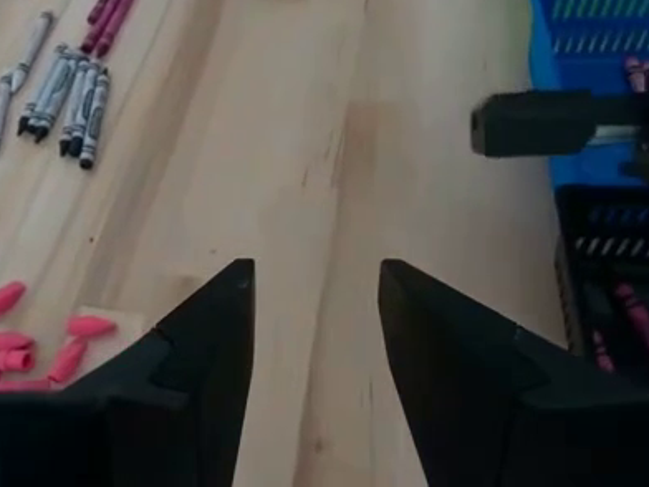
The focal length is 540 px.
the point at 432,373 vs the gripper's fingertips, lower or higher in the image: Lower.
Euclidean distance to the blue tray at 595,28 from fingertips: 32.1 centimeters.
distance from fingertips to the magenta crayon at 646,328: 22.3 centimeters.
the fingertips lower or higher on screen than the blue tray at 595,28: Lower.
